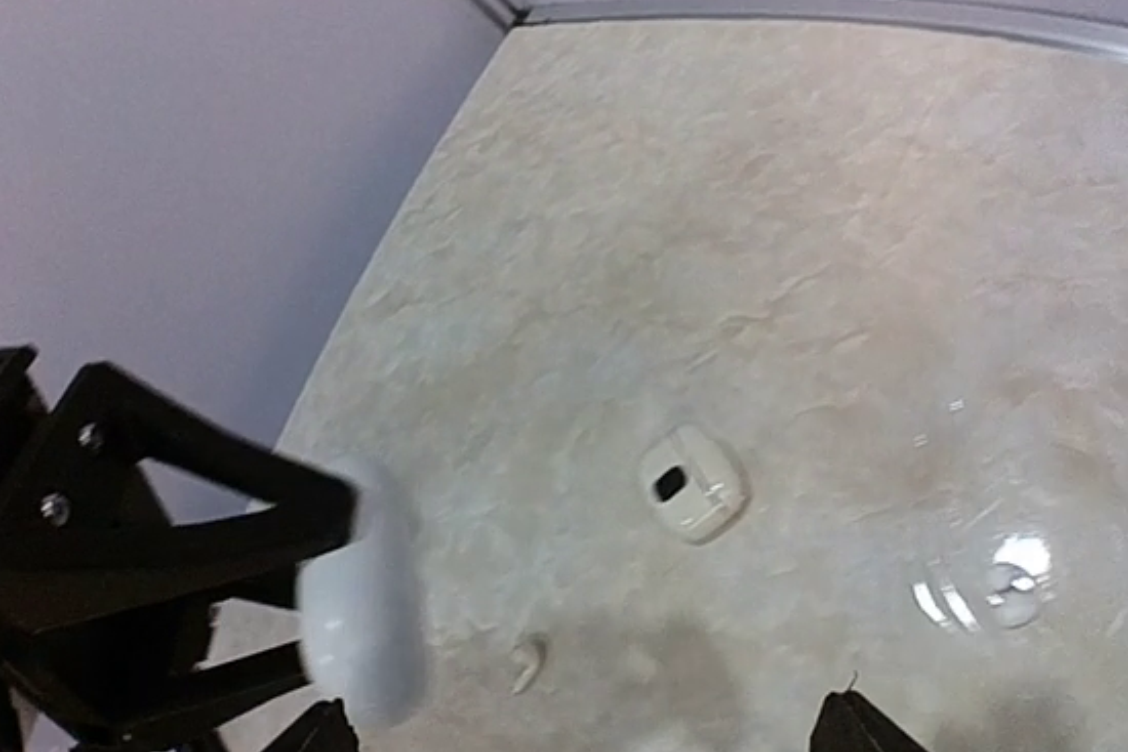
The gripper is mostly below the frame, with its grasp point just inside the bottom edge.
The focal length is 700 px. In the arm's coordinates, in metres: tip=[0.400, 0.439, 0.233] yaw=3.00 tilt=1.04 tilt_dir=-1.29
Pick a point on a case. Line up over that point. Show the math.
Case: at (366, 601)
Spot straight below the gripper: (889, 696)
Gap right in the picture ≈ -0.050 m
Gap up in the picture ≈ 0.025 m
Picture right, in the arm's axes = (cos(yaw), sin(yaw)) = (cos(3.00), sin(3.00)) = (-0.990, 0.141)
Picture up, in the arm's axes = (-sin(yaw), cos(yaw)) = (-0.141, -0.990)
Move = gap right × picture right + gap up × picture up = -0.050 × (-0.990, 0.141) + 0.025 × (-0.141, -0.990) = (0.046, -0.032) m
New position = tip + move = (0.400, 0.439) + (0.046, -0.032) = (0.446, 0.407) m
Distance to move = √(0.046² + (-0.032)²) = 0.056 m
Lined up before moving (within 0.02 m)? 0.056 ≥ 0.02, so no
